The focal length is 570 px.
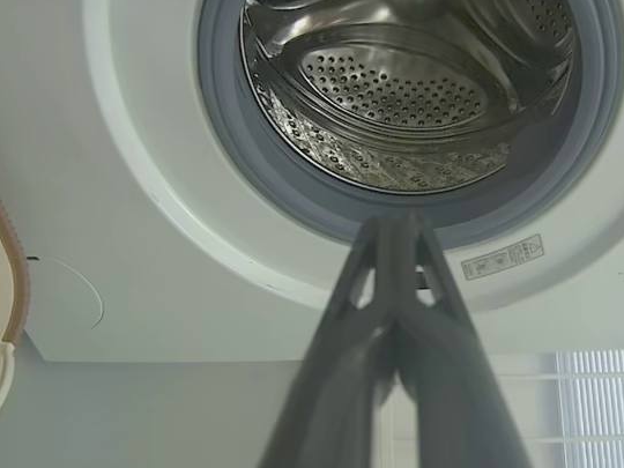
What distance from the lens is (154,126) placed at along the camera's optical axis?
0.520 metres

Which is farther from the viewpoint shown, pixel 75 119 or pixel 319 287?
pixel 319 287

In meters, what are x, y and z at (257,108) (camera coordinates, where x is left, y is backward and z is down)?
(0.048, -0.514, -0.111)

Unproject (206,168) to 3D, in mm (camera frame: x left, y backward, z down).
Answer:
(95, -539, -60)

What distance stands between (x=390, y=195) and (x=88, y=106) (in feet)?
0.911

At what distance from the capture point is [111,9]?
46.3 cm

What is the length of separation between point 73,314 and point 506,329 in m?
0.466

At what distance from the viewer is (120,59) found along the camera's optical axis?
488 mm

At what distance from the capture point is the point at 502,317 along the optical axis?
0.562m

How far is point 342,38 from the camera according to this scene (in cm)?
82.6

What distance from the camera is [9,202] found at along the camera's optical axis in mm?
586

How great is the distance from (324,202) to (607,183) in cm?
26.3

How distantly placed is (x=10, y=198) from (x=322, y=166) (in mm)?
290

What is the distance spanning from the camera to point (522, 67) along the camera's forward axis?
2.508 feet

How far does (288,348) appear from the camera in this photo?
64.6cm

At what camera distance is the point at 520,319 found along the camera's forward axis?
1.835 feet

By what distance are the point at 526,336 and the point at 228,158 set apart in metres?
0.347

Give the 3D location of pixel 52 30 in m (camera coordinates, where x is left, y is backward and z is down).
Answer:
(0.198, -0.465, -0.157)

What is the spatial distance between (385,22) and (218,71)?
1.318ft
